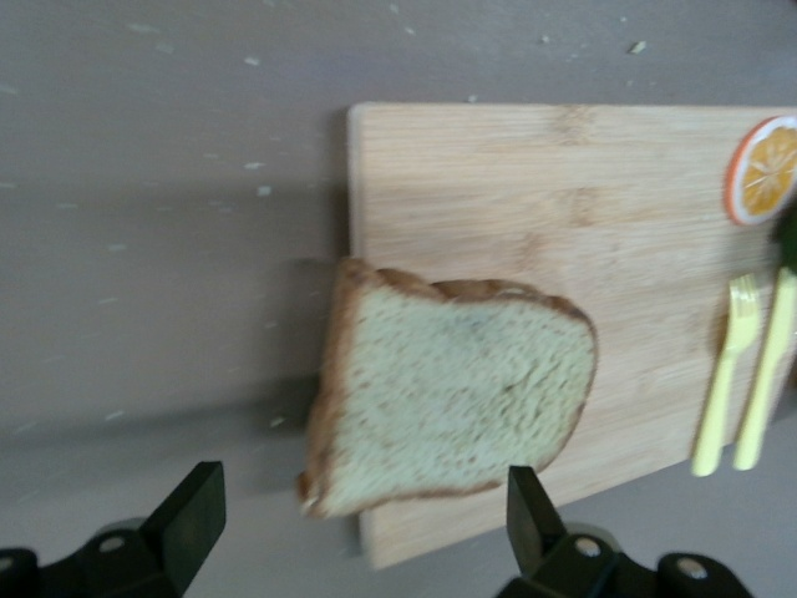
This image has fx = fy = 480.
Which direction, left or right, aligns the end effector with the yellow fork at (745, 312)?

Right for the yellow fork at (745, 312).

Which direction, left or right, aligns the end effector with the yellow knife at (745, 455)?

Right for the yellow knife at (745, 455).

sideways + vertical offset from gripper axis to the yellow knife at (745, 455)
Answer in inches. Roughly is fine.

To center the yellow knife at (745, 455) on the tool axis, the gripper moves 11 inches right and 3 inches down.

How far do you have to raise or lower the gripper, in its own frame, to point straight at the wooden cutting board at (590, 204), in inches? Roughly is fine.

In the gripper's own frame, the vertical correction needed to align with the wooden cutting board at (590, 204) is 4 inches up.

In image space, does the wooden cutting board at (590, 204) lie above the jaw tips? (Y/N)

Y.

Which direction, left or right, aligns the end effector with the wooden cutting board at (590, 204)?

Right for the wooden cutting board at (590, 204).

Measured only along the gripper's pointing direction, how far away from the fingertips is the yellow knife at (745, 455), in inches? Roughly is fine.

Approx. 7 inches.

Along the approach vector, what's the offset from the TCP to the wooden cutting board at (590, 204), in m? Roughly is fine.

The wooden cutting board at (590, 204) is 0.08 metres ahead.

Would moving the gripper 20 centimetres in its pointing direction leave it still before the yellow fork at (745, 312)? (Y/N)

N

